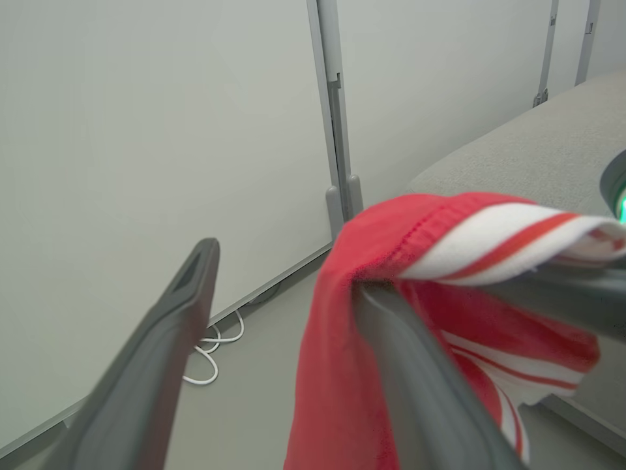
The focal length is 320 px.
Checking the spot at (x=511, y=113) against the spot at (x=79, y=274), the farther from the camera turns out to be the spot at (x=511, y=113).
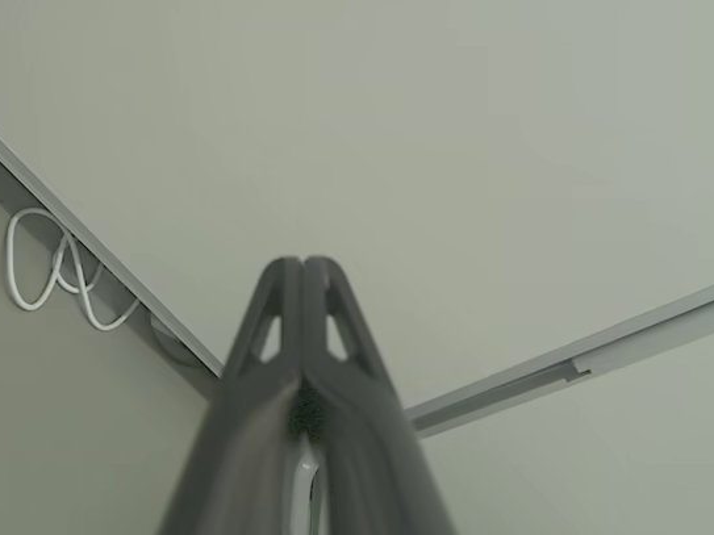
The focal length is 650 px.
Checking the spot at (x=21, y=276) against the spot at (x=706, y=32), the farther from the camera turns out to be the spot at (x=21, y=276).
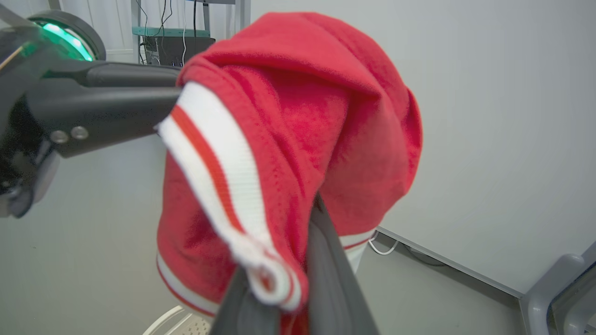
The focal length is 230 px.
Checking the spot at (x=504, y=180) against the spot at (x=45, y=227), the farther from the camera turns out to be the spot at (x=45, y=227).
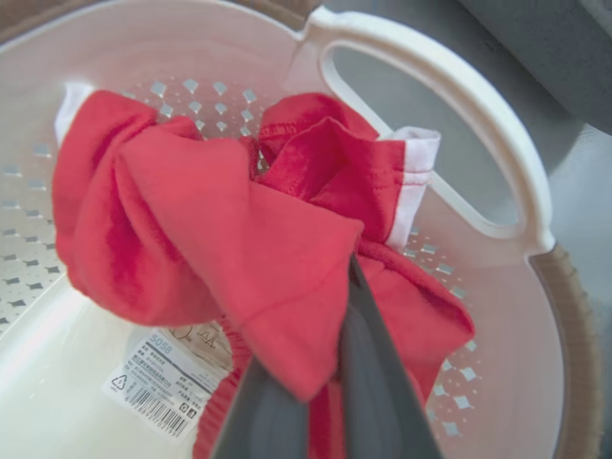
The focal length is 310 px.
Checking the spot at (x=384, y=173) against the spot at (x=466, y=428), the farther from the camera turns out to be the spot at (x=466, y=428).
